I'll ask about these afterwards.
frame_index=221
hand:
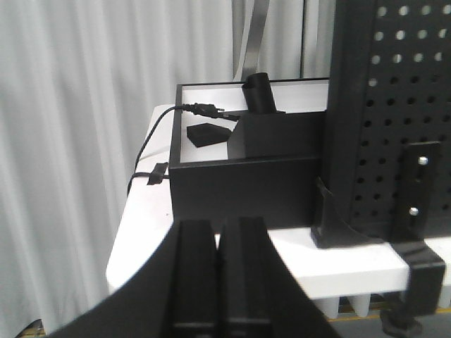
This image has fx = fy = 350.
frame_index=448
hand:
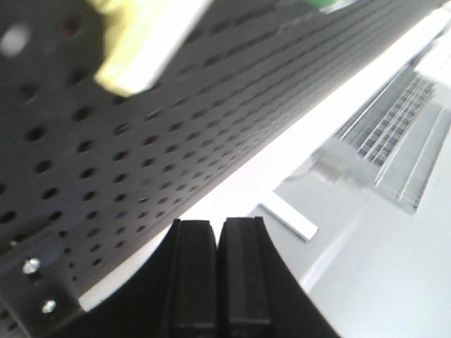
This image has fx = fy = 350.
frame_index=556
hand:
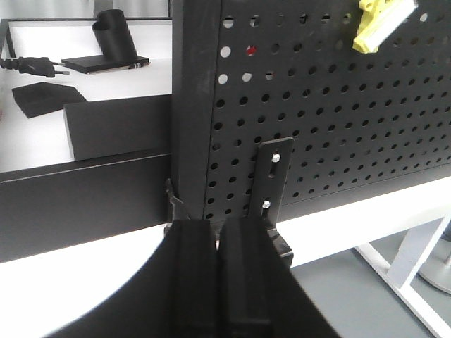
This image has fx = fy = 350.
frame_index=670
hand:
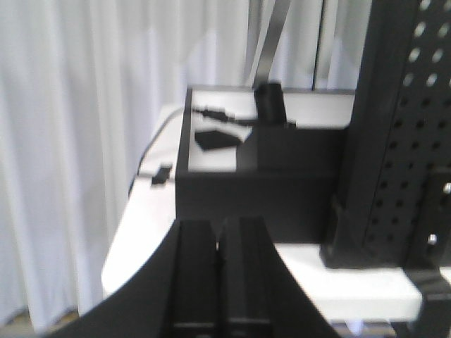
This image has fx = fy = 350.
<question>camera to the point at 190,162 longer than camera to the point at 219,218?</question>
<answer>yep</answer>
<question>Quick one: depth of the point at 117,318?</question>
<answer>approx. 6.4 centimetres</answer>
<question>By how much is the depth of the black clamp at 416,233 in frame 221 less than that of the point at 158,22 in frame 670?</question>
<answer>61.3 centimetres</answer>
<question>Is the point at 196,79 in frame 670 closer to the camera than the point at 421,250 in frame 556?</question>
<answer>yep</answer>
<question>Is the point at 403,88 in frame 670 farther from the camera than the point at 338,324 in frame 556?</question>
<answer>nope</answer>
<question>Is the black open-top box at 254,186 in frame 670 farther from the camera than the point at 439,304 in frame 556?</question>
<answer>nope</answer>
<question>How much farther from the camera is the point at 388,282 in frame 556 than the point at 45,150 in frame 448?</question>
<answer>115.7 centimetres</answer>
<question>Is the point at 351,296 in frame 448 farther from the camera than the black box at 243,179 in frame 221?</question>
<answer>yep</answer>
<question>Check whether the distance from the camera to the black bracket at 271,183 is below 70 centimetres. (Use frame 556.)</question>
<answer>yep</answer>
